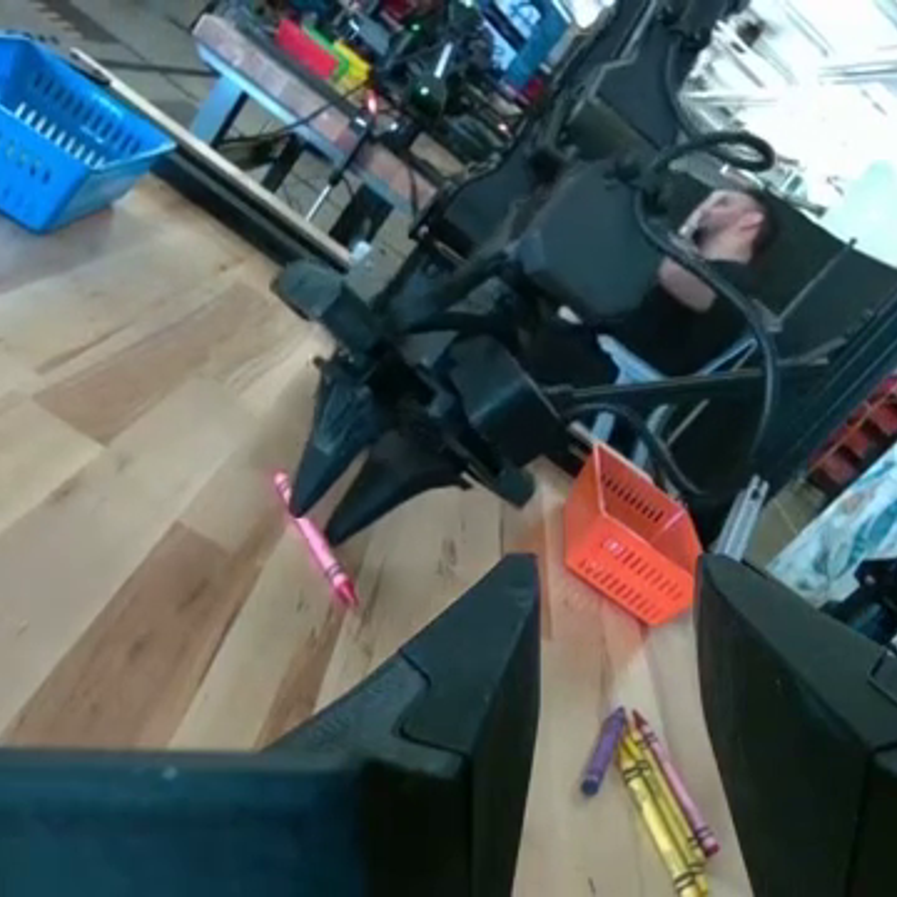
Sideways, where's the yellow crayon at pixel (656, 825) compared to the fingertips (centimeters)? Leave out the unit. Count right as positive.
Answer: 4.3
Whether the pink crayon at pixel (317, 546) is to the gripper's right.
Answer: no
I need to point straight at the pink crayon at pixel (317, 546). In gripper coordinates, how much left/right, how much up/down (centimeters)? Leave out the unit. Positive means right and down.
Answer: -13.5, 13.3
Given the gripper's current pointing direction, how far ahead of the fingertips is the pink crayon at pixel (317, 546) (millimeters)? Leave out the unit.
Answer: 281
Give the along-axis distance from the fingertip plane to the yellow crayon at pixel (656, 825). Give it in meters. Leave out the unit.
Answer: 0.238
